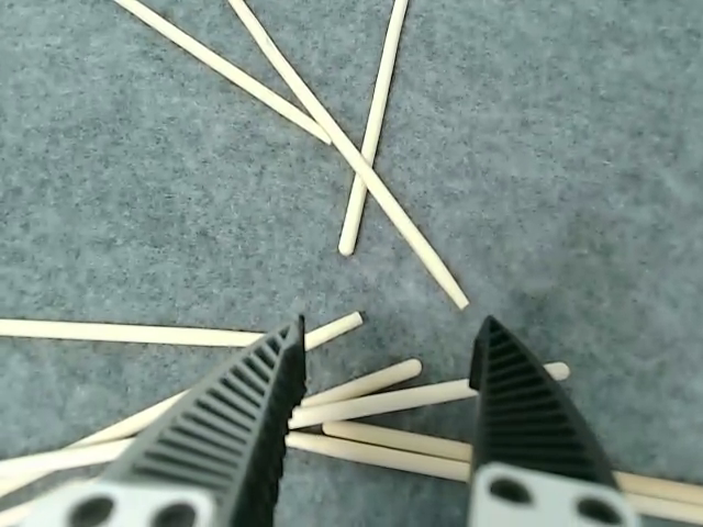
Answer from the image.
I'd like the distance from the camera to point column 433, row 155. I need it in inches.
about 7.7 inches

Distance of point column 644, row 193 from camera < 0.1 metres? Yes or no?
no

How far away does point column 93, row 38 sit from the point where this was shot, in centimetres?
about 20.9 centimetres

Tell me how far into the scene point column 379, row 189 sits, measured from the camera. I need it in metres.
about 0.185 metres

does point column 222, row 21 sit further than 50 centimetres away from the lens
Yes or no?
no

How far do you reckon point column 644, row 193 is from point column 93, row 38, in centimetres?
about 23.2 centimetres

